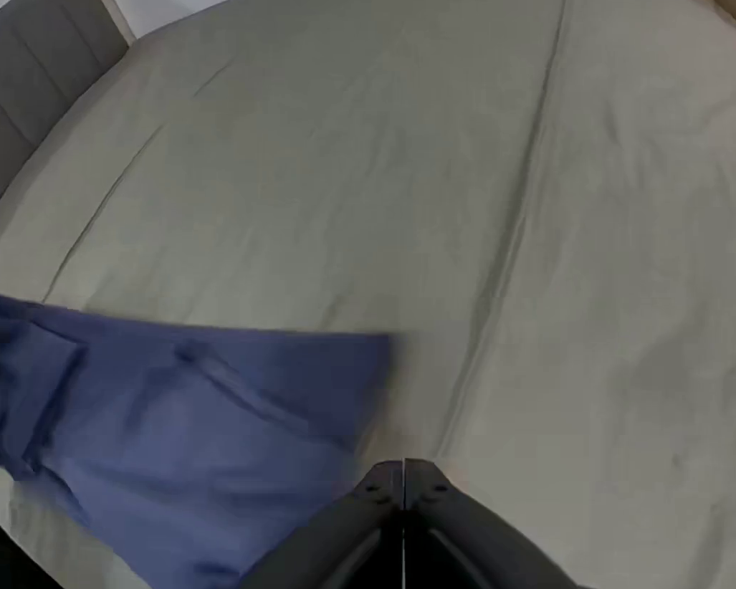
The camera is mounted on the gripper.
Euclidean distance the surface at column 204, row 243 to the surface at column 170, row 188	12 cm.
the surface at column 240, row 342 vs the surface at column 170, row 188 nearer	The surface at column 240, row 342.
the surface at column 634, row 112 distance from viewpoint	31 cm.
